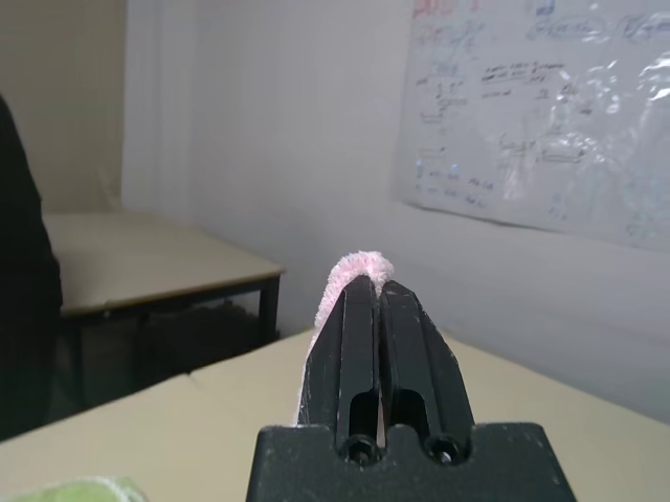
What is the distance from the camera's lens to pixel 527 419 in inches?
29.16

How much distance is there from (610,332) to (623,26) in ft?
2.521

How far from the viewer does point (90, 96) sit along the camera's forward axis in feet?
6.686

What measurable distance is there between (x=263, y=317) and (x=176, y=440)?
956 mm

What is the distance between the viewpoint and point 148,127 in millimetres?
2224

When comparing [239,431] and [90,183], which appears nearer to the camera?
[239,431]

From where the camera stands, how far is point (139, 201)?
2.296 meters

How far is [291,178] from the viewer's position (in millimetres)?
1787

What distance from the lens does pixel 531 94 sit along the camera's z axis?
114.7 cm

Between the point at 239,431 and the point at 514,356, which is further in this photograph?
the point at 514,356

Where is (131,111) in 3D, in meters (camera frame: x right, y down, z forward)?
(-1.042, -0.743, 2.168)

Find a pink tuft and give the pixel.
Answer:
[351,269]

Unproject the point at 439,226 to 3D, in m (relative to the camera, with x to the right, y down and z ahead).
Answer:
(0.366, -0.084, 1.372)

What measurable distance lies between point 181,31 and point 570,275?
2.140 metres

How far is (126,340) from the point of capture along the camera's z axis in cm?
193.0

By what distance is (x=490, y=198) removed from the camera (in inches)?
49.29

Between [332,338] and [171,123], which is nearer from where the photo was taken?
[332,338]

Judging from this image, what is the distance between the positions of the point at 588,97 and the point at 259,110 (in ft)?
4.242
